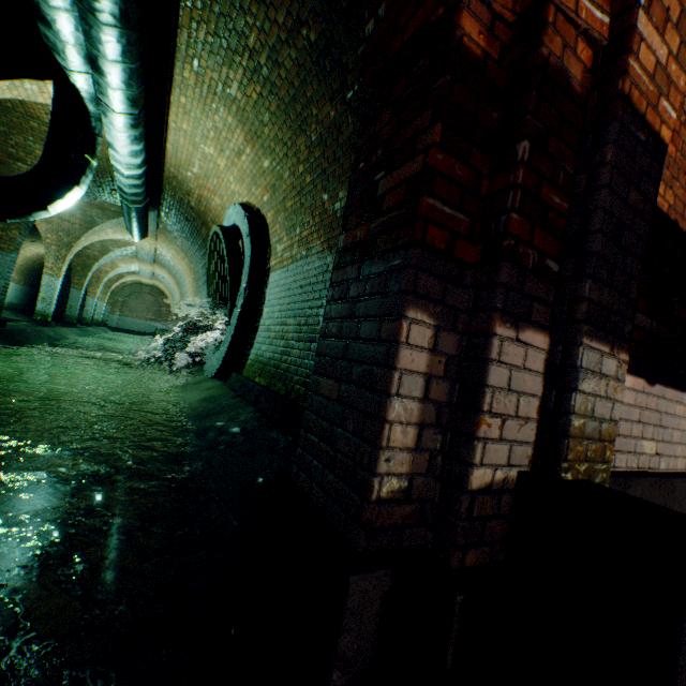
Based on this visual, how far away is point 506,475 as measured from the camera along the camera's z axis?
1.30m

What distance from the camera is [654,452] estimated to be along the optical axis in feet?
7.23

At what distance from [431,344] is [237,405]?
3620 mm

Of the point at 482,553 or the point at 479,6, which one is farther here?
the point at 479,6

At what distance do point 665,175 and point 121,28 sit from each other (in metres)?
4.67

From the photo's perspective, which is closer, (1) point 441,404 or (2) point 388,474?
(2) point 388,474

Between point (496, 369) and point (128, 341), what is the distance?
2536 cm

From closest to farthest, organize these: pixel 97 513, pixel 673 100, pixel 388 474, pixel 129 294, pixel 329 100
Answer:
1. pixel 388 474
2. pixel 673 100
3. pixel 97 513
4. pixel 329 100
5. pixel 129 294

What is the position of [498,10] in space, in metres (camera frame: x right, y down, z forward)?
(0.61, -1.31, 1.35)

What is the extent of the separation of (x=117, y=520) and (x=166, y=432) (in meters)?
1.83

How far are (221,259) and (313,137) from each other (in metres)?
3.48

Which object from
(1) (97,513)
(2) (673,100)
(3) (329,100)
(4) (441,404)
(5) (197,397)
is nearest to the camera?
(4) (441,404)

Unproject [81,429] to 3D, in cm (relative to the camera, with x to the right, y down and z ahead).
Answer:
(-277, 91, 364)

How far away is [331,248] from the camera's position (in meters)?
3.52

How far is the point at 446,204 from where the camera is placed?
4.28ft

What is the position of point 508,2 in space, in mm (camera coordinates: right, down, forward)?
(657, -1351, 1361)

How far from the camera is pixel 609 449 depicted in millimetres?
1521

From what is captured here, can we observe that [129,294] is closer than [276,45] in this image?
No

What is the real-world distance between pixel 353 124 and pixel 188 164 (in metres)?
5.53

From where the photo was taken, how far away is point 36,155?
7613 millimetres

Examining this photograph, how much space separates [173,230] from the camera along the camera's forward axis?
12.2 m

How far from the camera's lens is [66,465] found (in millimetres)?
2715

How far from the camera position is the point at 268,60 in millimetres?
3883
